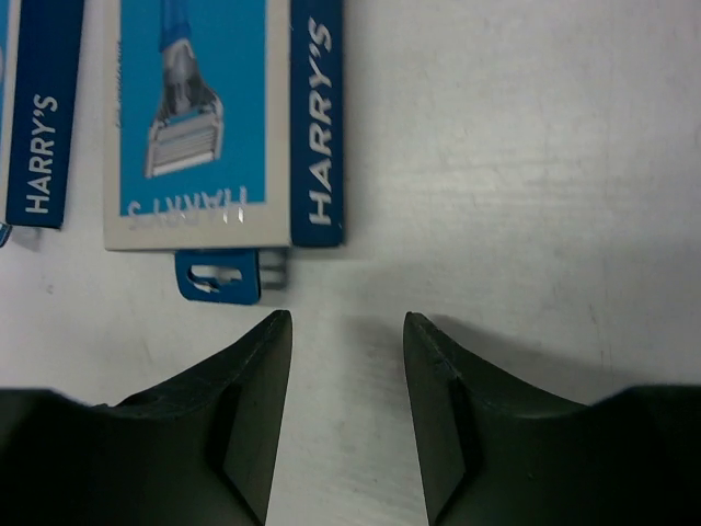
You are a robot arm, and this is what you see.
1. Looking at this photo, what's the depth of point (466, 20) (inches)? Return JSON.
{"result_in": 5.8}
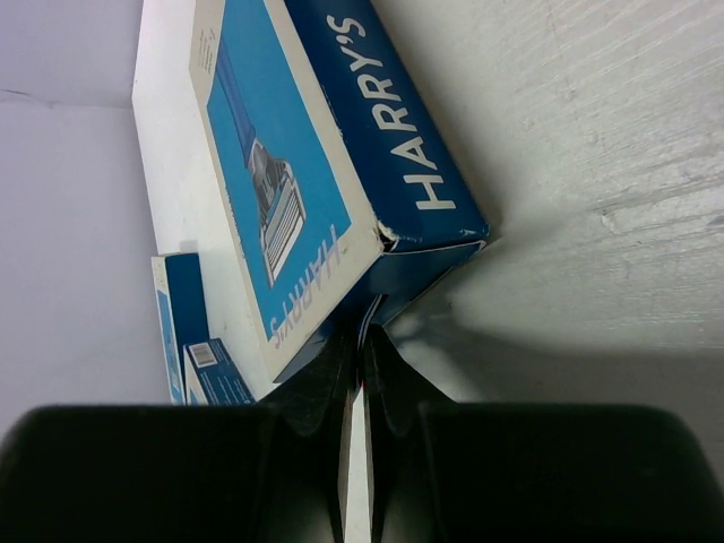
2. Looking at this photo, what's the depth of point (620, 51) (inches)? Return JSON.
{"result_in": 3.4}
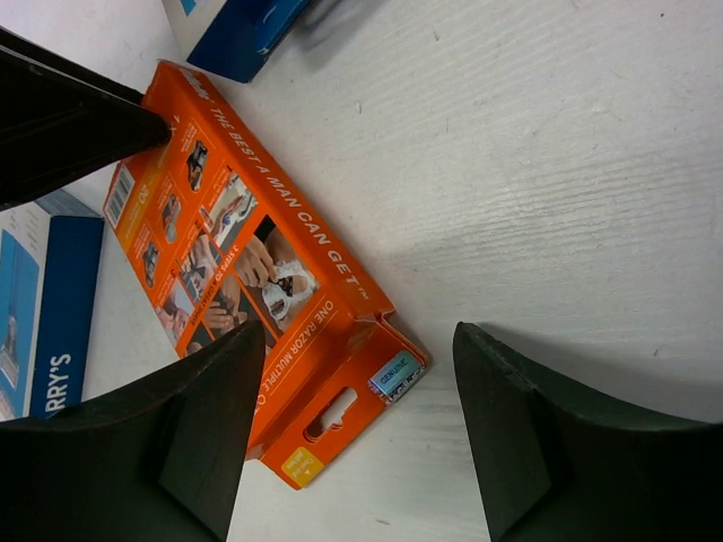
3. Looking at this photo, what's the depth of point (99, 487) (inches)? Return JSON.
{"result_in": 2.4}
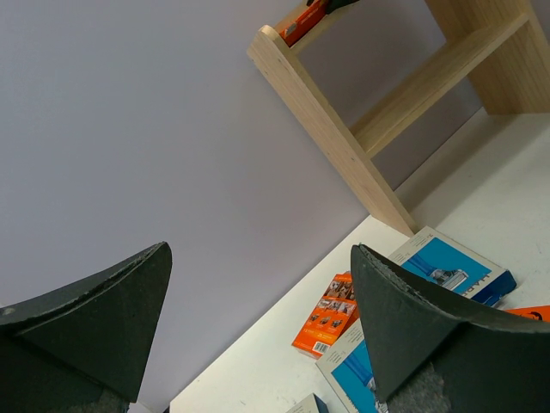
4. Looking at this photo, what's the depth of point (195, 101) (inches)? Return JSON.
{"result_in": 27.1}
